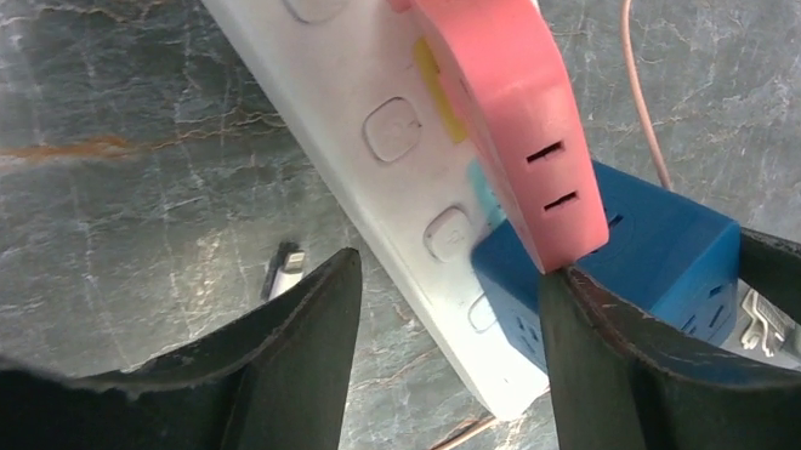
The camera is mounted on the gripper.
Operator: Would you need to subtract from the blue plug at <648, 255>'s x-coordinate to reach the centre's x?
Robot: yes
Operator: Would a block dropped immediately to the image-left of the pink plug at <501, 98> crowd the space between the pink plug at <501, 98> and the blue plug at <648, 255>?
Robot: no
Operator: If the pink plug at <501, 98> is pushed straight away from the strip at <333, 62>, which way does the pink plug at <501, 98> slide in the image, left or right?
Robot: right
Operator: Ranking the objects by how close they appear to the image's bottom edge, closest first, does the strip at <333, 62> rank above the blue plug at <648, 255>?
Robot: no
Operator: If the camera's far clipping plane were pulled steadily inward, which of the pink plug at <501, 98> or the blue plug at <648, 255> would get clipped first?
Robot: the blue plug
